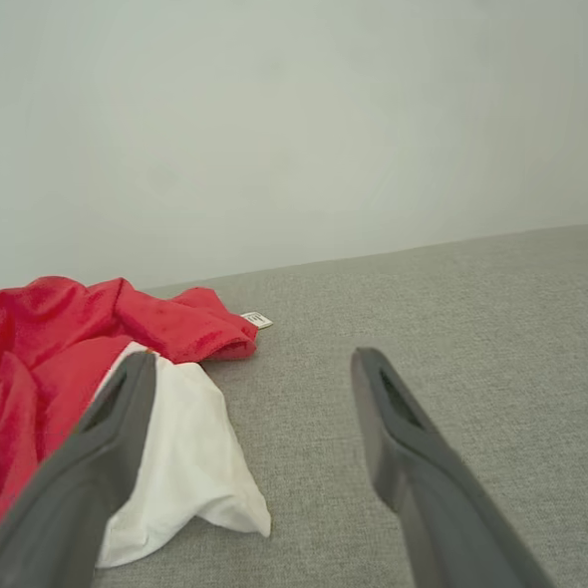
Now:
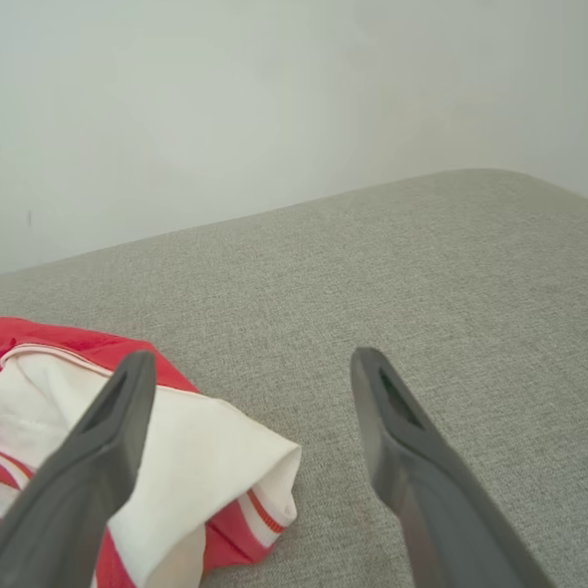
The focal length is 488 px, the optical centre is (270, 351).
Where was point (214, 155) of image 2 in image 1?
[344, 194]
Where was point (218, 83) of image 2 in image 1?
[357, 127]
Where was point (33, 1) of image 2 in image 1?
[201, 49]
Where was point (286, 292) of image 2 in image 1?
[433, 334]
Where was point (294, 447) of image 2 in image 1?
hidden
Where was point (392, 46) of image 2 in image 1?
[531, 98]
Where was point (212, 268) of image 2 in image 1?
[355, 304]
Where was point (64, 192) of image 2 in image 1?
[202, 219]
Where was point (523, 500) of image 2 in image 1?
out of view
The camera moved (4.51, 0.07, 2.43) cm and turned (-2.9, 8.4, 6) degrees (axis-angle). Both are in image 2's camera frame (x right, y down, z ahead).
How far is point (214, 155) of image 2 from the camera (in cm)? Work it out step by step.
Match in image 1: (344, 194)
Lens distortion: small
With the camera's turn undone = (344, 194) rotated by (2.9, -8.4, -6) degrees = (254, 165)
Parallax in x = 254 - 214 = 40 px
Pixels from centre = 254 - 270 = -16 px
Depth = (focal length × move right - pixels from centre × move ahead) / parallax = (488 × 4.51 - (-16) × 2.43) / 40 = (2200.88 - (-38.88)) / 40 = 2239.76 / 40 = 56.0 cm
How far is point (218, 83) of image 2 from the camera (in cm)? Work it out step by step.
Match in image 1: (357, 127)
Lens distortion: small
With the camera's turn undone = (357, 127) rotated by (2.9, -8.4, -6) degrees = (261, 95)
Parallax in x = 261 - 218 = 43 px
Pixels from centre = 261 - 270 = -9 px
Depth = (focal length × move right - pixels from centre × move ahead) / parallax = (488 × 4.51 - (-9) × 2.43) / 43 = (2200.88 - (-21.87)) / 43 = 2222.75 / 43 = 51.7 cm
